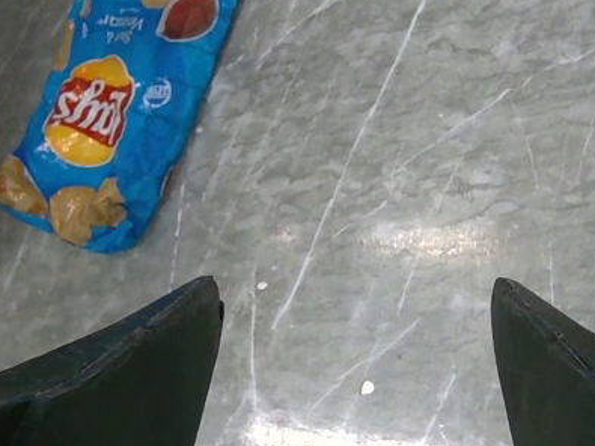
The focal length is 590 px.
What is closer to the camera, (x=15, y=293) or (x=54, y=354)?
(x=54, y=354)

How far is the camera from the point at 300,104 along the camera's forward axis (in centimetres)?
44.0

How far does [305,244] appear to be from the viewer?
1.368 ft

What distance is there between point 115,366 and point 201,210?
1.249 ft

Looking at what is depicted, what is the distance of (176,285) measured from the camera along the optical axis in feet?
1.543

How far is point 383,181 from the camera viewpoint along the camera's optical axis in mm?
394

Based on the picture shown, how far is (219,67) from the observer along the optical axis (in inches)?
19.23

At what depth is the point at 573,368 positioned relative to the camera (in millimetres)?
84

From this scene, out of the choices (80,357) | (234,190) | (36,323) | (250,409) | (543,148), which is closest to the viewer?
(80,357)

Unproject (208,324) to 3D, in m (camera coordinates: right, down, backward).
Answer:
(-0.020, 0.024, -0.142)

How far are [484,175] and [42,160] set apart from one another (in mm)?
366

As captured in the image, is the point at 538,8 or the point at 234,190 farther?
the point at 234,190

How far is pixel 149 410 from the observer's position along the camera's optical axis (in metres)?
0.108

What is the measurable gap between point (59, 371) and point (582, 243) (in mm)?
302

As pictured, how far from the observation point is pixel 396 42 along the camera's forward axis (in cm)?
40.7

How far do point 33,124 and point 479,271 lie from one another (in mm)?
406

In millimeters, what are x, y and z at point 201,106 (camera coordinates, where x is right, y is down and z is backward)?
(-76, -94, -491)

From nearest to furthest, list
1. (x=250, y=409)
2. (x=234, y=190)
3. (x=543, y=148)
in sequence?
(x=543, y=148), (x=250, y=409), (x=234, y=190)

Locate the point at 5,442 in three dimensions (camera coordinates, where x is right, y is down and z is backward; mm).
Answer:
(-32, 24, -69)

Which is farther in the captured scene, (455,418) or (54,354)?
(455,418)

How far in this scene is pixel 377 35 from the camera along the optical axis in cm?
41.7

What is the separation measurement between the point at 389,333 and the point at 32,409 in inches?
12.40

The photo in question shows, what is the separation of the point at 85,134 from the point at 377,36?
0.259m
